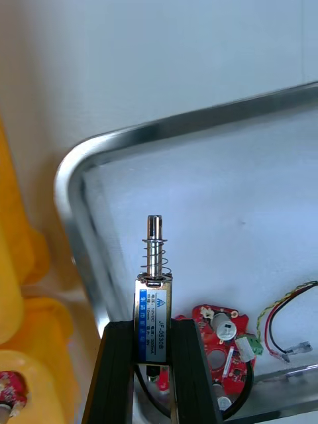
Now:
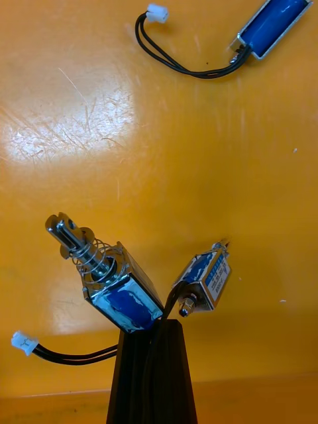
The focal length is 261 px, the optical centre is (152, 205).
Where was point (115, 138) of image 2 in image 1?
out of view
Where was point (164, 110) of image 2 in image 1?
out of view
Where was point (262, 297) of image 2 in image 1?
out of view
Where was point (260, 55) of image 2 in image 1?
out of view
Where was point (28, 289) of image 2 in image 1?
out of view
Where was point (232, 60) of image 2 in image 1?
out of view
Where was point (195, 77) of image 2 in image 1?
out of view
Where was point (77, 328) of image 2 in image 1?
out of view
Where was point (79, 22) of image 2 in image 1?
out of view
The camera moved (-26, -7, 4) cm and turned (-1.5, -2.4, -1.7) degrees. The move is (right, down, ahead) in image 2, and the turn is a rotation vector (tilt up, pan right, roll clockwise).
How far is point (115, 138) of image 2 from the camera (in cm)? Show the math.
Match in image 1: out of view, so can't triangulate
Depth by eye ≈ 13.6 cm
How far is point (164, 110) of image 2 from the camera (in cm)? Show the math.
Match in image 1: out of view, so can't triangulate
Depth by eye ≈ 13.2 cm
